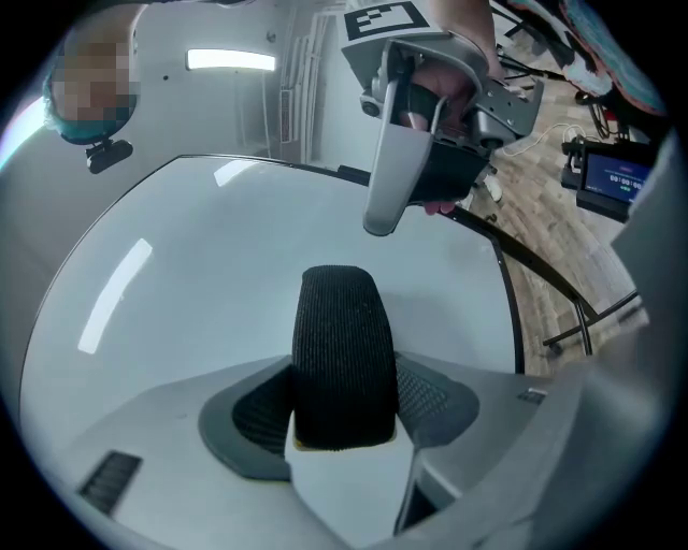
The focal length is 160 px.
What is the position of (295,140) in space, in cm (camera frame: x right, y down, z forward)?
(-89.5, -251.6, 247.0)

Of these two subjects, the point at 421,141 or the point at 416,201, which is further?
the point at 416,201

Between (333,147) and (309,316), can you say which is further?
(333,147)

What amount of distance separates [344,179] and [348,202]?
7.5 cm

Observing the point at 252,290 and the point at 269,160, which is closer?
the point at 252,290

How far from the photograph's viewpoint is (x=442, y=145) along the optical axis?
0.290 feet

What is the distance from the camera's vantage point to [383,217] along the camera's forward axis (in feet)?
0.359

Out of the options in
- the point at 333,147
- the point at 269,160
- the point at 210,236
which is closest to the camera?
the point at 210,236

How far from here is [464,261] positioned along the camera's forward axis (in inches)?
7.31

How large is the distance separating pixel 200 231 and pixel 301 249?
0.133 meters

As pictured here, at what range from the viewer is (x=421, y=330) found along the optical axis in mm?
129

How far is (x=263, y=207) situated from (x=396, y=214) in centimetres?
16.8

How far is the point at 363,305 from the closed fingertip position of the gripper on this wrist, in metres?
0.032

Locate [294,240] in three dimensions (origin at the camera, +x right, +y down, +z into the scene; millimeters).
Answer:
(-51, -36, 164)

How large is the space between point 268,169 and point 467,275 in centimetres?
36.3

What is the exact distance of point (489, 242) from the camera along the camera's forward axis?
0.742 feet

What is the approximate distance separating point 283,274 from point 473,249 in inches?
10.25

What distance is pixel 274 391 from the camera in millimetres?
72

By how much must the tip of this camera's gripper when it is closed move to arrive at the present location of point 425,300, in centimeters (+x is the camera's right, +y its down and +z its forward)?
(7.1, -2.8, 3.5)

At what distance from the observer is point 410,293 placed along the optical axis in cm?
14.7

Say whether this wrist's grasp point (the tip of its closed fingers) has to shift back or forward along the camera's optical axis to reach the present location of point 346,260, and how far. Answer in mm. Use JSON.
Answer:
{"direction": "forward", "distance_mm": 48}

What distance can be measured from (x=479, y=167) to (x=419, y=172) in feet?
0.235

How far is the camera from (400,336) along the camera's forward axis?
4.86 inches

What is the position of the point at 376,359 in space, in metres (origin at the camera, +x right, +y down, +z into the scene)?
(0.022, 0.055, 0.097)

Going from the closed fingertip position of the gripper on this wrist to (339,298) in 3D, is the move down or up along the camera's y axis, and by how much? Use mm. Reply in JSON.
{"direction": "up", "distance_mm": 36}

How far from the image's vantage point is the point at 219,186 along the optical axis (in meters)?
0.213

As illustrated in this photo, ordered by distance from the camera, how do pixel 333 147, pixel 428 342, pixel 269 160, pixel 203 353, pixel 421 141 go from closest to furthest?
1. pixel 421 141
2. pixel 203 353
3. pixel 428 342
4. pixel 269 160
5. pixel 333 147
